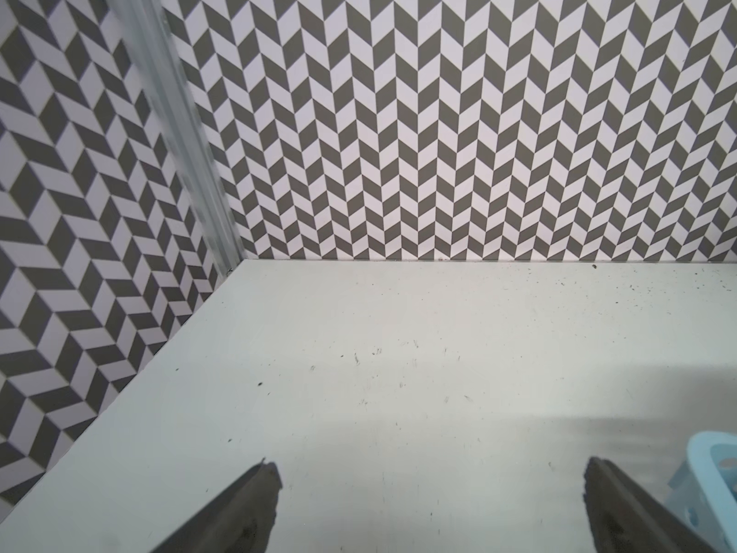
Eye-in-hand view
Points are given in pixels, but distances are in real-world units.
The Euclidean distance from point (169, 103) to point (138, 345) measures 9.6 inches.
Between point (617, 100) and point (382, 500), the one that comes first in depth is point (382, 500).
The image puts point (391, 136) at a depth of 15.5 inches.
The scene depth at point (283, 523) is 7.4 inches.
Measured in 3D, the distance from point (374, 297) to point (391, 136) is 7.4 inches.
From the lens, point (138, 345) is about 13.9 inches away.
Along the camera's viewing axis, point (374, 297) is 14.7 inches out.
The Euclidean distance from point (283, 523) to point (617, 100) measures 19.5 inches.
